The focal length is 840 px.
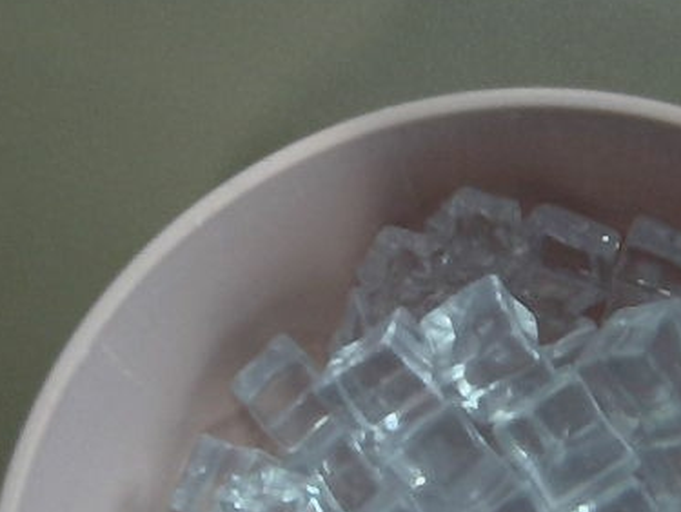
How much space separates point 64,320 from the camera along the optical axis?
0.852 ft

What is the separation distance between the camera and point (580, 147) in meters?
0.168

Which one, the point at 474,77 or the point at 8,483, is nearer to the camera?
the point at 8,483

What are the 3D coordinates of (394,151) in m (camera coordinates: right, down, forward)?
(0.011, -0.020, 0.164)

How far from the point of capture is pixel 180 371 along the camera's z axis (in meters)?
0.198

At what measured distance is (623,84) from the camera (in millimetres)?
244

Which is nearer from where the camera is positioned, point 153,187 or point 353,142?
point 353,142

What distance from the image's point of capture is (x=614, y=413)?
0.187m

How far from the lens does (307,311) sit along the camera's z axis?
8.35 inches

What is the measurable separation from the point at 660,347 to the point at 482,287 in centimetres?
4.2

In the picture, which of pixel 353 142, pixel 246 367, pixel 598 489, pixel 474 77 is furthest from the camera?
pixel 474 77

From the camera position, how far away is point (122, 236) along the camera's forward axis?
0.259 m

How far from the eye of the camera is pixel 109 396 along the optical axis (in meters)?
0.174

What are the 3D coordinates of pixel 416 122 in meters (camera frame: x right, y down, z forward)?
(0.014, -0.024, 0.154)

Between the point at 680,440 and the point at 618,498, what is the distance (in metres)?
0.019

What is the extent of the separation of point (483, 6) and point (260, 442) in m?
0.142

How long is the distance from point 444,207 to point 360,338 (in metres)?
0.039

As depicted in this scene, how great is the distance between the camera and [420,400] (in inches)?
7.53

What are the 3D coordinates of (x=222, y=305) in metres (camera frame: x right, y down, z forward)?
(-0.026, 0.011, 0.190)

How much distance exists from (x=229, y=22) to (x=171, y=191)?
54 mm

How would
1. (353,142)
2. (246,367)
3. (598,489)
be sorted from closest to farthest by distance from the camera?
(353,142), (598,489), (246,367)

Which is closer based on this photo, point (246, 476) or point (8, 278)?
point (246, 476)
